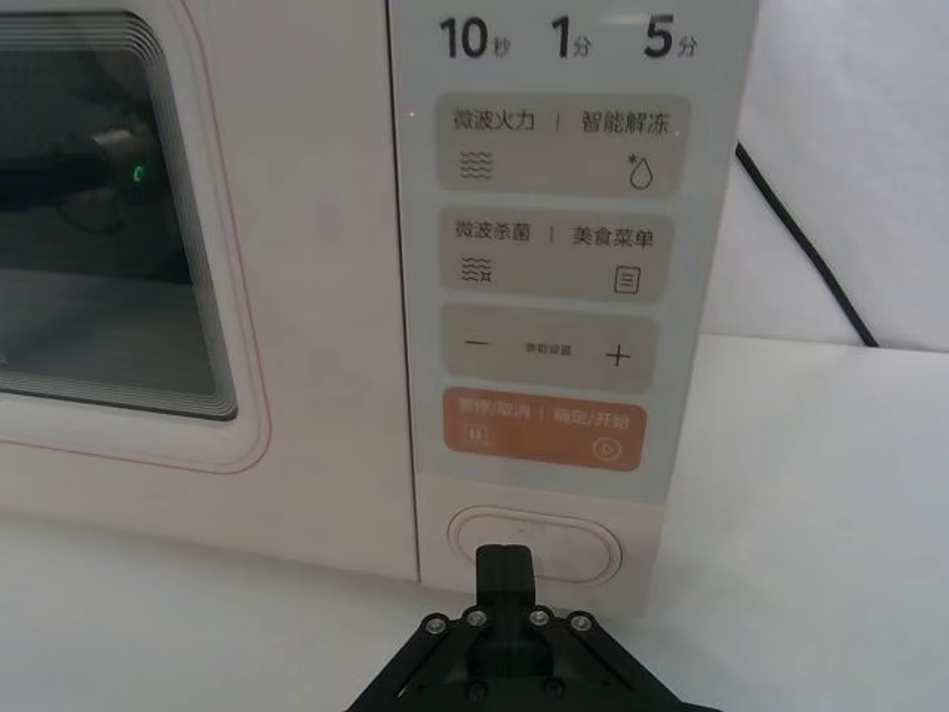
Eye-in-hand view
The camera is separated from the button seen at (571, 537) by 18.8 centimetres.
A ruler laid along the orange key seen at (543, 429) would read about 5.9 centimetres.
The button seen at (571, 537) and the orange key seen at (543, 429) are 4.2 centimetres apart.
